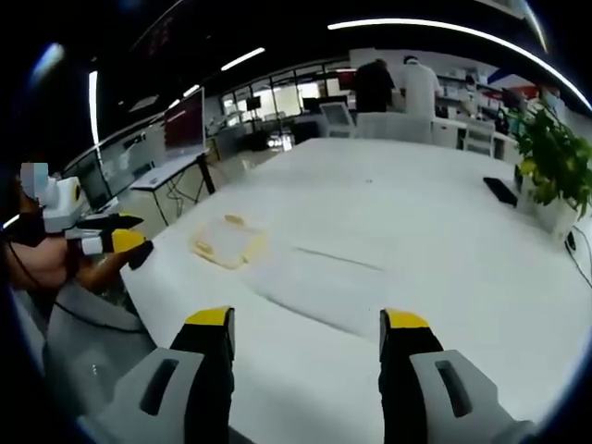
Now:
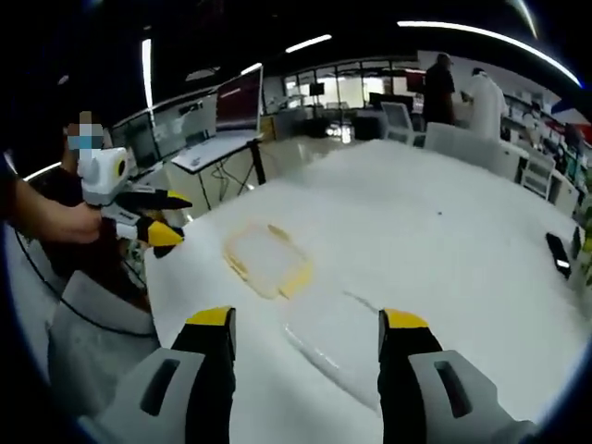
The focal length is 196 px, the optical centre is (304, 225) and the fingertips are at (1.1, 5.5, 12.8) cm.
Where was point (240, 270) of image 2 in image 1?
[207, 254]
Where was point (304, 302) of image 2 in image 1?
[264, 262]
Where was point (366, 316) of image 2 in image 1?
[320, 262]
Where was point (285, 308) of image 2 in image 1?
[248, 271]
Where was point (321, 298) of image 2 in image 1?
[278, 257]
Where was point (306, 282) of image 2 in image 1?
[263, 249]
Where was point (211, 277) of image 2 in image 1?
[183, 269]
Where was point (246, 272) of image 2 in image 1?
[212, 253]
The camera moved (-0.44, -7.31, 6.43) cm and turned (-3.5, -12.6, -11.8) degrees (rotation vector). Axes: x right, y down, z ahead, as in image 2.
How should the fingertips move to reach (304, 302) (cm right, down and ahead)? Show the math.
Same point in image 1: (264, 262)
Lens distortion: small
Corrected for the turn = (264, 262) rotated by (3.5, 12.6, 11.8) degrees = (302, 245)
Disparity in y = 245 - 302 = -57 px
Pixels from centre = 245 - 225 = 20 px
Depth = (focal length * move down - pixels from centre * move ahead) / disparity = (196 * (-7.31) - 20 * 6.43) / (-57) = (-1432.76 - 128.6) / (-57) = -1561.36 / (-57) = 27.4 cm
Right of the camera: about 0.0 cm
Down from the camera: about 11.3 cm
From the fingertips = (right, down, depth) - fingertips = (0.0, 11.3, 27.4) - (1.1, 5.5, 12.8) = (-1.1, 5.8, 14.6) cm
Between the fingers? no
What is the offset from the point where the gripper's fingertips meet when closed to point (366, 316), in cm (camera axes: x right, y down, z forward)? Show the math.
Same point in image 1: (320, 262)
Lens distortion: too large to triangulate
Estimated depth: about 23.2 cm
Right of the camera: about 8.3 cm
Down from the camera: about 12.2 cm
From the fingertips = (right, down, depth) - fingertips = (8.3, 12.2, 23.2) - (1.1, 5.5, 12.8) = (7.2, 6.7, 10.4) cm
Between the fingers? no
